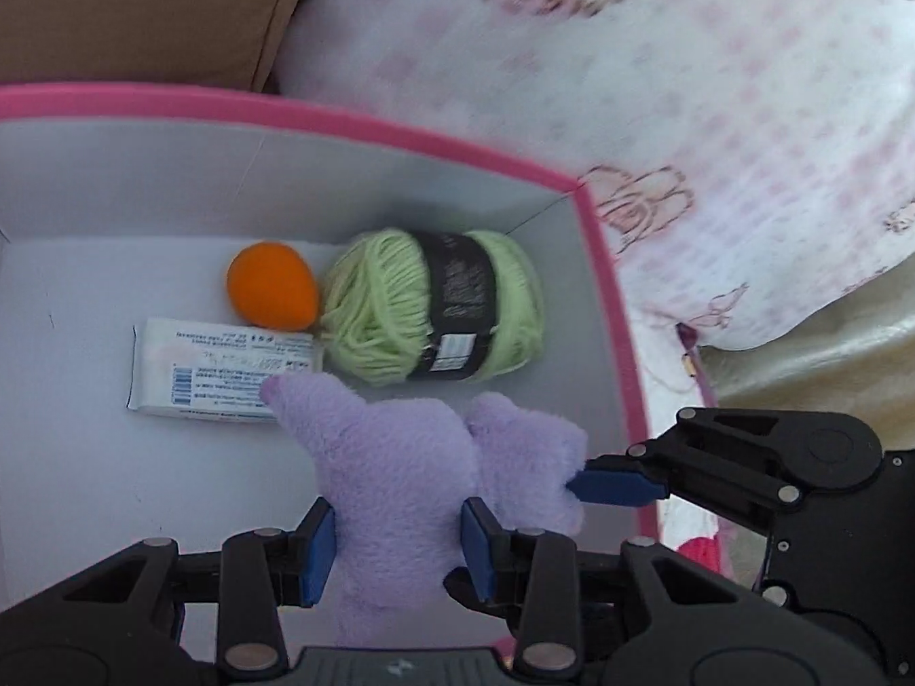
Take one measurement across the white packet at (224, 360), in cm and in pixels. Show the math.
True size ≈ 4.4 cm
Edges: (220, 420), (228, 325)
Size in the image = √((228 - 220)² + (420 - 325)²) = 95 px
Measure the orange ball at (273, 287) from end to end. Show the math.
True size ≈ 4.2 cm
Edges: (273, 242), (273, 330)
Size in the image = 330 - 242 = 88 px
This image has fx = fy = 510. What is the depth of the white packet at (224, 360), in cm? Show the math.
Depth = focal length · true size / size in the image = 510 · 4.4 / 95 = 23.6 cm
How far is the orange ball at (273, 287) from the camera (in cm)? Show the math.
Depth = focal length · true size / size in the image = 510 · 4.2 / 88 = 24.3 cm
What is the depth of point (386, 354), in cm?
22.3
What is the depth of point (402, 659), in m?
0.062
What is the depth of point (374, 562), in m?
0.138
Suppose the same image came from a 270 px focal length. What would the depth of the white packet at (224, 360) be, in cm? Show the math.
Depth = focal length · true size / size in the image = 270 · 4.4 / 95 = 12.5 cm
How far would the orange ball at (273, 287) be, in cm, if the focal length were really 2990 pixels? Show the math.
Depth = focal length · true size / size in the image = 2990 · 4.2 / 88 = 142.7 cm
